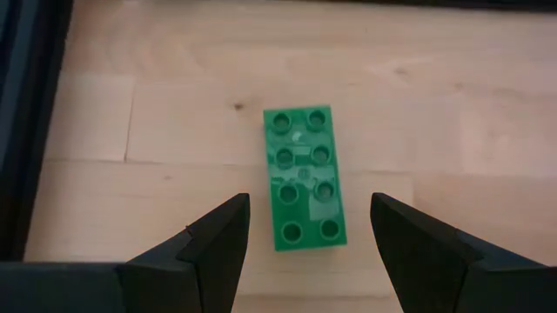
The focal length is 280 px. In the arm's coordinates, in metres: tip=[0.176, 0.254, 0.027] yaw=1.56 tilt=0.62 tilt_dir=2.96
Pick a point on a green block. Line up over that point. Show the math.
Green block: pixel (300, 176)
Where the gripper would land: (298, 212)
Error right in the picture ≈ 0.001 m
Error up in the picture ≈ 0.016 m
Picture right, in the arm's axes = (cos(yaw), sin(yaw)) = (cos(1.56), sin(1.56)) = (0.011, 1.000)
Picture up, in the arm's axes = (-sin(yaw), cos(yaw)) = (-1.000, 0.011)
Move = error right × picture right + error up × picture up = 0.001 × (0.011, 1.000) + 0.016 × (-1.000, 0.011) = (-0.016, 0.001) m
New position = tip + move = (0.176, 0.254) + (-0.016, 0.001) = (0.160, 0.255) m
Length of the move = √((-0.016)² + 0.001²) = 0.016 m
Lined up before moving (within 0.02 m)? 0.016 < 0.02, so yes
